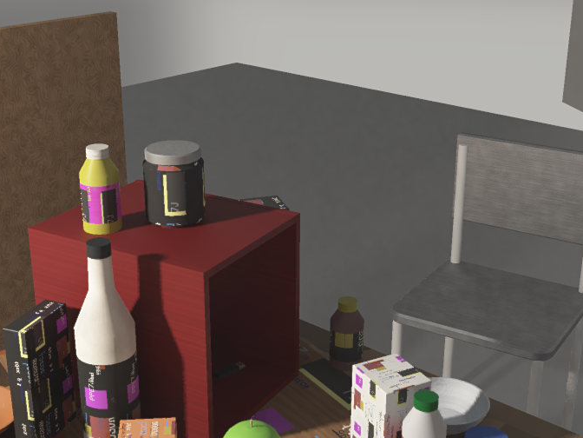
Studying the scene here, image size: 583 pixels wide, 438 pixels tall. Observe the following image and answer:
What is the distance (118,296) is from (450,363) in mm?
1891

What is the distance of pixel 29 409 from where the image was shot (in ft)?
4.057

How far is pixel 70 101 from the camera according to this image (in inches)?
67.95

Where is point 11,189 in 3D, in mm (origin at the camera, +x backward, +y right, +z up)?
(-1678, -499, 52)

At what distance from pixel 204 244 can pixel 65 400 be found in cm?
30.0

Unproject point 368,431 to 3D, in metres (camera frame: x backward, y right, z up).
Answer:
(-1.222, 0.100, -0.275)

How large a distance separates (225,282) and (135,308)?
238mm

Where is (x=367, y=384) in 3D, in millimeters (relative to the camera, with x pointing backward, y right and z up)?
(-1203, 97, -211)

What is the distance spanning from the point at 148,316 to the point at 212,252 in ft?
0.392

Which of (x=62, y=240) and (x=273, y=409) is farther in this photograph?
(x=273, y=409)

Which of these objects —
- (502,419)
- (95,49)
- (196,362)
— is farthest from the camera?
(95,49)

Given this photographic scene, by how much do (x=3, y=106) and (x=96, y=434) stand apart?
67.1 centimetres

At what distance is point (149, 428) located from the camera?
1170 millimetres

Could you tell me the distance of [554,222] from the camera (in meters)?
2.588

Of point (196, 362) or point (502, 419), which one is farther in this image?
point (502, 419)

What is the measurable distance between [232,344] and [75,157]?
1.720 feet

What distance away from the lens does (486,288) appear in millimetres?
2617

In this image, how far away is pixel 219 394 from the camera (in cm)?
137.6

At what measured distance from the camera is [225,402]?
53.31 inches

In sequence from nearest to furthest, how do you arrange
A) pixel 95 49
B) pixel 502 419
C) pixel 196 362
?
pixel 196 362 → pixel 502 419 → pixel 95 49

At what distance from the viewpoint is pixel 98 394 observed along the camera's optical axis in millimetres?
1193

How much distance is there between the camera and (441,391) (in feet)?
4.487

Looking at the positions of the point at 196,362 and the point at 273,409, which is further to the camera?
the point at 273,409
